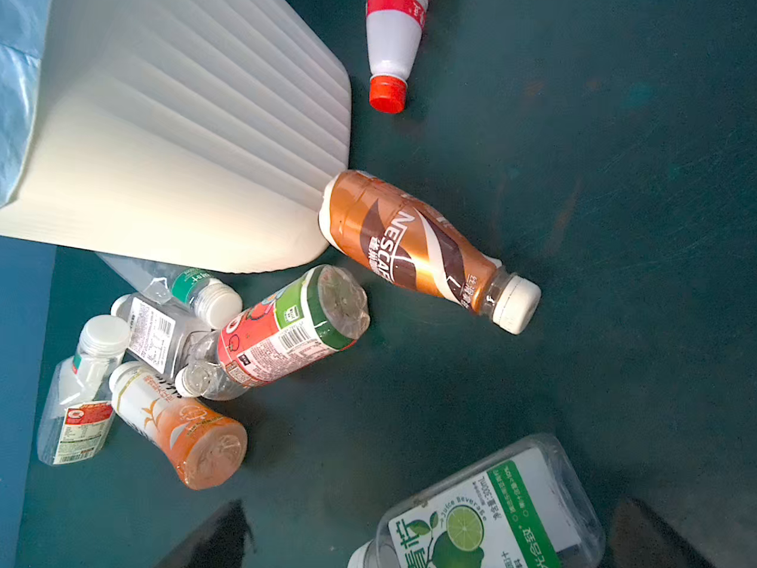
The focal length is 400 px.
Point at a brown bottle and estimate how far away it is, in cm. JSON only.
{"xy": [377, 222], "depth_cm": 26.9}
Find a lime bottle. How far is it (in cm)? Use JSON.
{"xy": [497, 536], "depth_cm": 21.7}
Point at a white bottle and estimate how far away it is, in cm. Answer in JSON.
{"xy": [74, 424], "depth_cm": 44.8}
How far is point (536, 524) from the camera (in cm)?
20.8
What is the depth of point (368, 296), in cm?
33.8
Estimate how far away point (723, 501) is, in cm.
20.4
